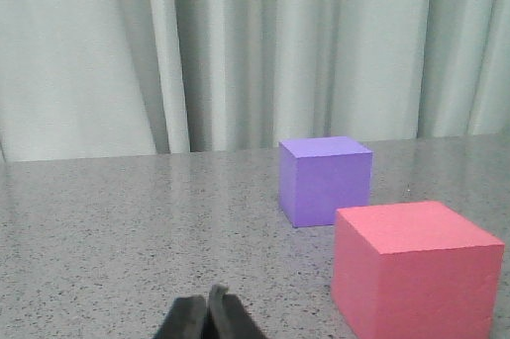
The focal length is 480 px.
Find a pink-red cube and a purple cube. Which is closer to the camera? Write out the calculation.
Pink-red cube: pixel (412, 278), depth ≈ 22.6 cm
Purple cube: pixel (323, 180), depth ≈ 38.3 cm
Comparison: 22.6 < 38.3
Closer to the camera: pink-red cube
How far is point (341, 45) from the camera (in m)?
0.647
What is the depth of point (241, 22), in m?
0.620
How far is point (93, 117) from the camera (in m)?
0.625
